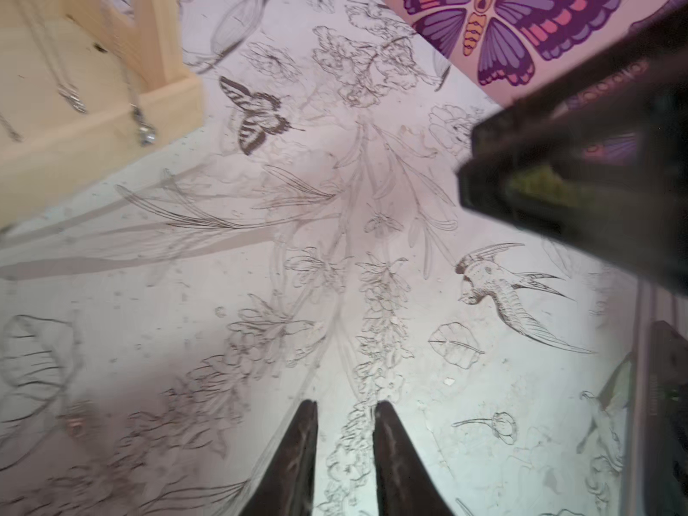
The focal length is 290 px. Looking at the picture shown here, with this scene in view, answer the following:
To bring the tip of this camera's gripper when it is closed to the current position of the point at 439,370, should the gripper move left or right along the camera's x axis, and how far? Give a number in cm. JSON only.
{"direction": "right", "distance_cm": 6.8}

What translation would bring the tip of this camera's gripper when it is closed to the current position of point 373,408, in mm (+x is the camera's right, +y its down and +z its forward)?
(17, 40, 88)

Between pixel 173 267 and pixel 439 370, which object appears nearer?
pixel 173 267

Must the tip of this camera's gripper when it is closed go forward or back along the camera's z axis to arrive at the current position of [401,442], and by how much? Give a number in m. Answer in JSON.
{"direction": "back", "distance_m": 0.022}

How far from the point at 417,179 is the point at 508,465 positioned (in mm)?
235

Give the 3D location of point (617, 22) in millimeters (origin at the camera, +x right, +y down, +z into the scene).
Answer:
(337, -272, 347)

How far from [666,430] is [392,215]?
0.940ft

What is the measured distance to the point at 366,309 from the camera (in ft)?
0.698

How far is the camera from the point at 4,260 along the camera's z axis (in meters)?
0.156

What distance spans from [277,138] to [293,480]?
250mm

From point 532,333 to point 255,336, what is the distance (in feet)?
0.774

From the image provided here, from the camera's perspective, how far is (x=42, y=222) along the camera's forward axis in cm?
17.0

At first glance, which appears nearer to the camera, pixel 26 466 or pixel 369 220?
pixel 26 466

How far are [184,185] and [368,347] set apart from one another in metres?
0.170

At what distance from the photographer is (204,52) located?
0.279 m

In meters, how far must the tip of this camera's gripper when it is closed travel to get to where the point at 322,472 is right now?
0.090

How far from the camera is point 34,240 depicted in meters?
0.165

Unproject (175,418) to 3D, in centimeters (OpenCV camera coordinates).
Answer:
(-8.6, 7.7, 15.1)

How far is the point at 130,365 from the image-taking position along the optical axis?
0.154 meters

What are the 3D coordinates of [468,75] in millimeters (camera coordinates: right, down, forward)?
(208, -285, 475)

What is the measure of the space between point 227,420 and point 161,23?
0.226 meters

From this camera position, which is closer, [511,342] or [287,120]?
[511,342]

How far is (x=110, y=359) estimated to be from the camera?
0.500 ft

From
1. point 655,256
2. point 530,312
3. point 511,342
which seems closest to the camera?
point 655,256

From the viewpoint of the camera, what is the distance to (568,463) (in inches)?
8.31

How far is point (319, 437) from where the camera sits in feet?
0.550

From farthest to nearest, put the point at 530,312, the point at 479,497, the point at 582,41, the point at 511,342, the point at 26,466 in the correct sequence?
the point at 582,41 → the point at 530,312 → the point at 511,342 → the point at 479,497 → the point at 26,466
